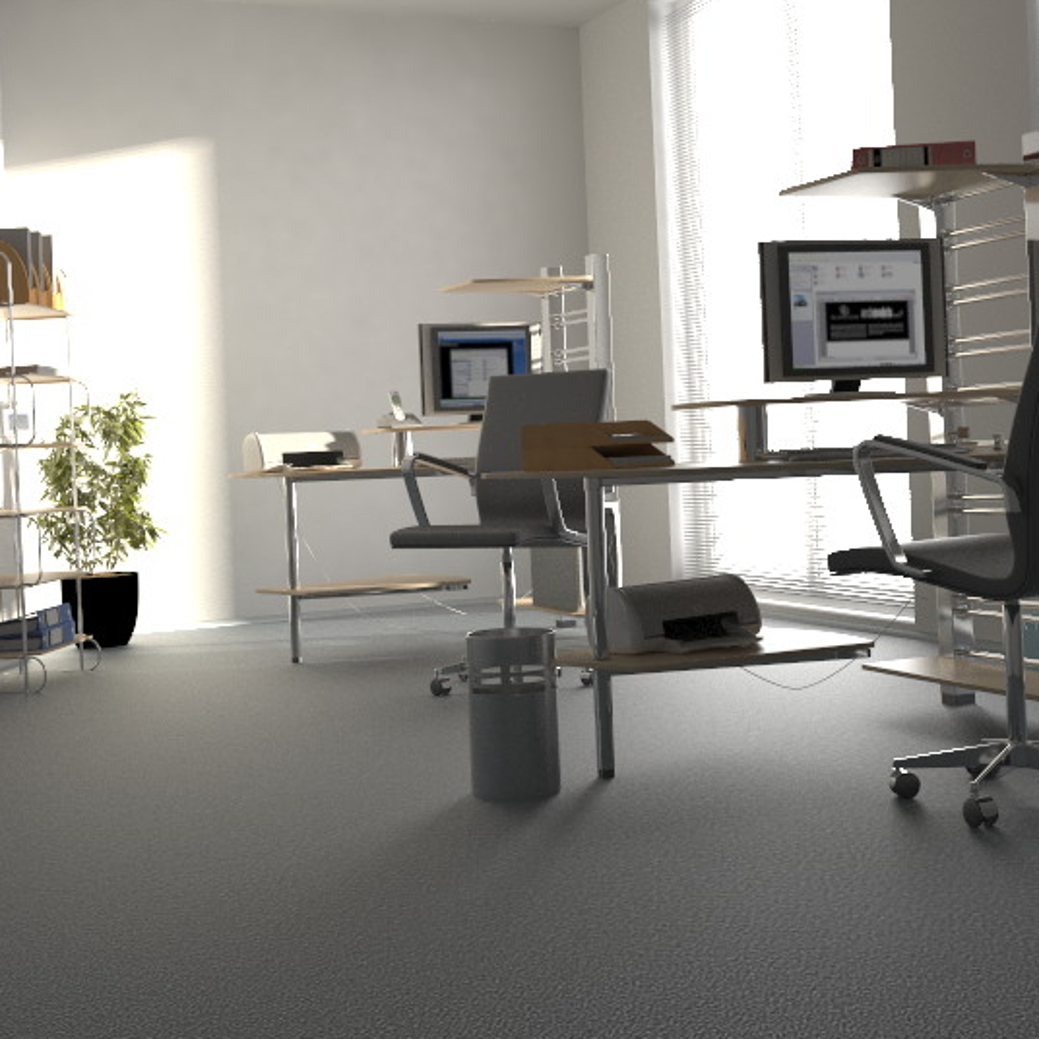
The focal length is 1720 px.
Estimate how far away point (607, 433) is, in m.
4.24
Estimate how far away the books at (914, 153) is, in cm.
465.2
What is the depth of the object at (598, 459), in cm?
426.5
